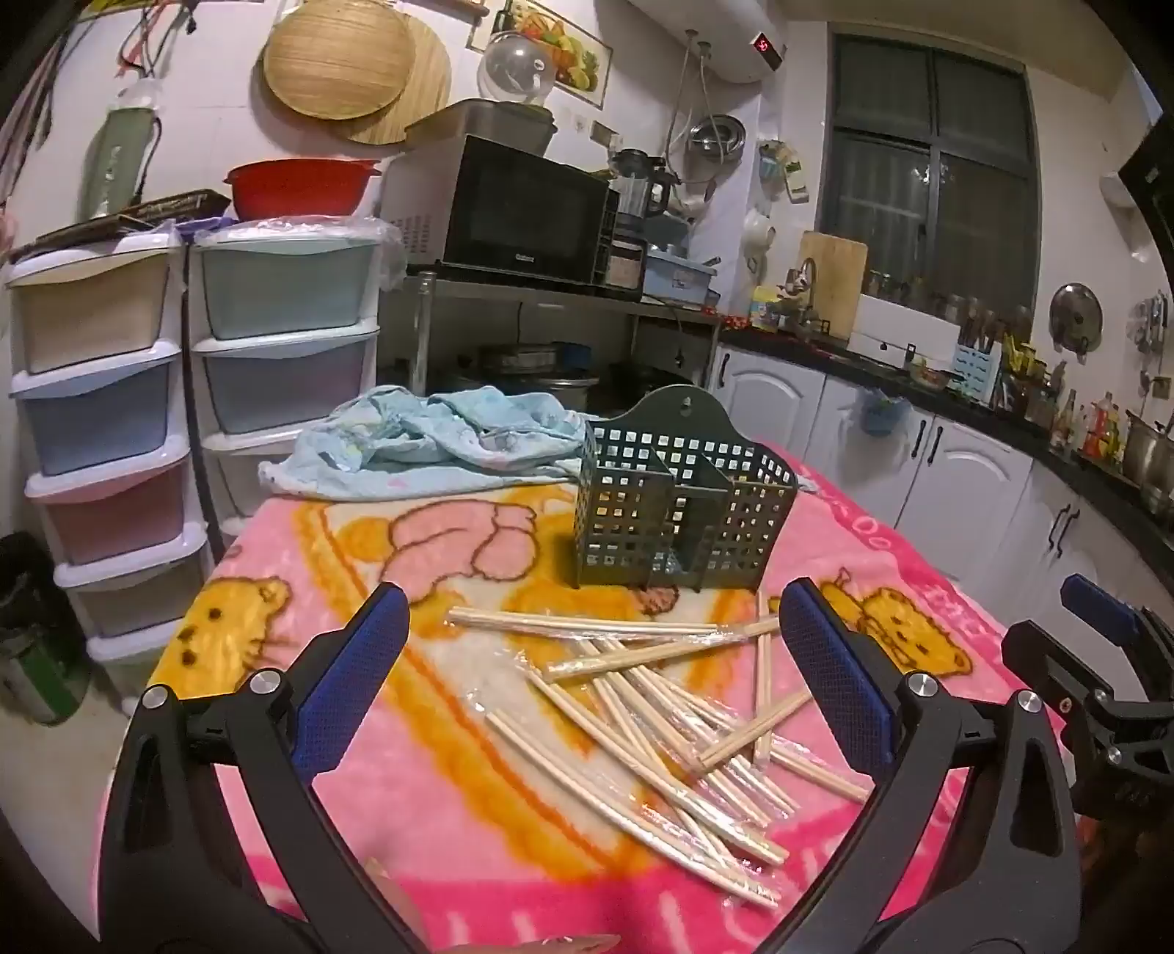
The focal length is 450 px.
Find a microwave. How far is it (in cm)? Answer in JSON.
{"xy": [491, 210], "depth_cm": 73.3}
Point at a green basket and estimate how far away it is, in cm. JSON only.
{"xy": [682, 501], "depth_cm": 37.1}
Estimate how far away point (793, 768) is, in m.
0.205
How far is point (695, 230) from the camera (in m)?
1.777
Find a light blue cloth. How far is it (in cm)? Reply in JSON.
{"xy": [389, 445], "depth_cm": 46.1}
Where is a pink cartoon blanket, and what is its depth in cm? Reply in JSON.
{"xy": [475, 842], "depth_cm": 15.3}
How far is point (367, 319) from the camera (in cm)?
70.5
